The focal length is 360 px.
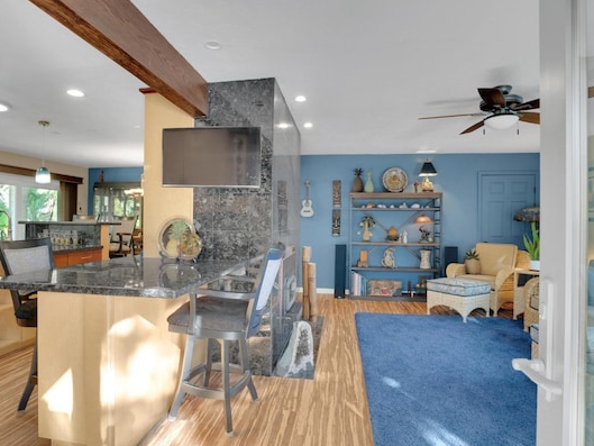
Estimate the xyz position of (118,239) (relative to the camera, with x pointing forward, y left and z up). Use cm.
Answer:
(754, 381, -36)

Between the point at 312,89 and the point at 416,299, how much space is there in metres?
4.08

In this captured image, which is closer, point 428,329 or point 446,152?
point 428,329

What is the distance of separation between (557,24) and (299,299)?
5148 millimetres

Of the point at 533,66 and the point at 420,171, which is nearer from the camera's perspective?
the point at 533,66

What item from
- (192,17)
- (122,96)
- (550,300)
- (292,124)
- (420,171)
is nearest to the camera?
(550,300)

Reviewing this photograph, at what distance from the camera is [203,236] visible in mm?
3018

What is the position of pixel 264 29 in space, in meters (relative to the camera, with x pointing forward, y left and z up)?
(2.16, 0.20, 1.16)

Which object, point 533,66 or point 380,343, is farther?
point 380,343

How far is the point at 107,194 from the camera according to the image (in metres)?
7.82

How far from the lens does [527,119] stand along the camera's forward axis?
3317 millimetres

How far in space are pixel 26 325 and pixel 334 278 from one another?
4.78m

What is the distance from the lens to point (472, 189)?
6.20 m

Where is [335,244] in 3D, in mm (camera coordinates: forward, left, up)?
(6318, -642, -362)

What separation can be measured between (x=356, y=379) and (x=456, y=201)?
4.27 m

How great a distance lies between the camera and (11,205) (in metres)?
6.45

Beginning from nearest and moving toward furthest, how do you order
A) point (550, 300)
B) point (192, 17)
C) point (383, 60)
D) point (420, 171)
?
point (550, 300) < point (192, 17) < point (383, 60) < point (420, 171)

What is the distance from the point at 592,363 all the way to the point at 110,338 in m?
1.75

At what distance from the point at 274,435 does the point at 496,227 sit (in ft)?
17.9

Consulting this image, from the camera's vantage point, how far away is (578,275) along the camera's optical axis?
0.68 meters

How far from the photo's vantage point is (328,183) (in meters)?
6.32

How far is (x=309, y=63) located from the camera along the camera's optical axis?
8.69ft

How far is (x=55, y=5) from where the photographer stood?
137 centimetres
